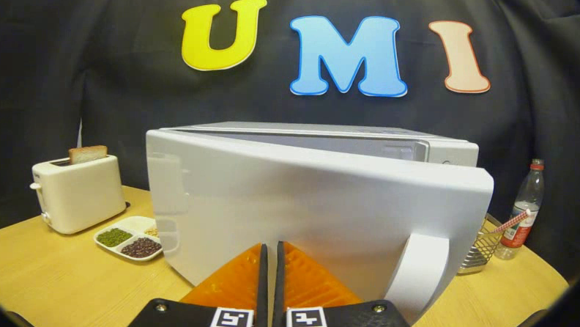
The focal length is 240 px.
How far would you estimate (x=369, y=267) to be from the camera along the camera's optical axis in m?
0.12

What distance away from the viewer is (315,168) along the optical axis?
0.429 ft

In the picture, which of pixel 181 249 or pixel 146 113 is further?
pixel 146 113

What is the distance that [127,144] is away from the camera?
2.277ft

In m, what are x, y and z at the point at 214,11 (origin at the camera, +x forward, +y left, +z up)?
(0.637, 0.255, 0.598)

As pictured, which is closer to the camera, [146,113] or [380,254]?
[380,254]

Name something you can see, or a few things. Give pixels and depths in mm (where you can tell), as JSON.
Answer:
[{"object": "divided dish", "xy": [129, 238], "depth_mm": 364}, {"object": "microwave", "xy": [314, 199], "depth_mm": 133}, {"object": "white toaster", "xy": [78, 193], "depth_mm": 343}, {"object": "wooden worktop", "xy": [43, 287]}, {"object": "plastic bottle", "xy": [525, 210]}, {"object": "wire basket", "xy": [481, 251]}]

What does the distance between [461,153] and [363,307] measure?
0.22 metres

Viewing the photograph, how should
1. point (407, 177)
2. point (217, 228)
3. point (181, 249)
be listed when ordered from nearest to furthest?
point (407, 177) → point (217, 228) → point (181, 249)

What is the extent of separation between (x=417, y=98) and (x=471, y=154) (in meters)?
0.45

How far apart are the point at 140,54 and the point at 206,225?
81.9 centimetres

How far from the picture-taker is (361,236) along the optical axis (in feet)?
0.40

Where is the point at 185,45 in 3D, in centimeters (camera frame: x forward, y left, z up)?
(65.5, 34.6, 45.1)

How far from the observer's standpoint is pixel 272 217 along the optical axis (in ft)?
0.50

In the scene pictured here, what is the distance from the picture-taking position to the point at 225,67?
26.09 inches

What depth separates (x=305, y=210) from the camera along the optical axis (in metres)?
0.14

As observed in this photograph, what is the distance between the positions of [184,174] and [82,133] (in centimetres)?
87.2

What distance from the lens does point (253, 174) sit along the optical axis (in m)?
0.16
